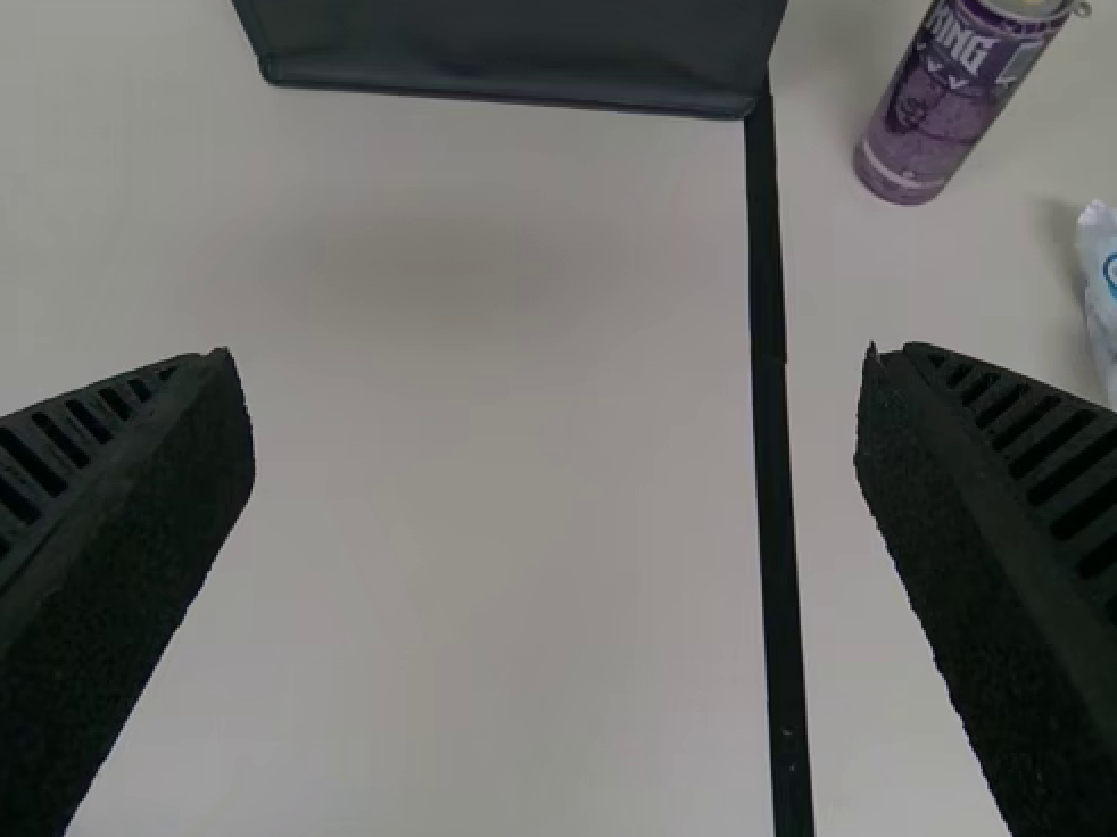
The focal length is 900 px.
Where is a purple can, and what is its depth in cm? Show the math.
Location: (1004, 3)
Endpoints: (918, 37), (1007, 100)
Apparent size = sqrt((1007 - 918)**2 + (100 - 37)**2) = 109 px
Physical size ~ 5.2 cm
Depth = focal length * physical size / apparent size = 900 * 5.2 / 109 = 42.9 cm
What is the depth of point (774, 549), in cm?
43.5
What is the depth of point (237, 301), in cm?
46.9
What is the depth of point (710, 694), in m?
0.405
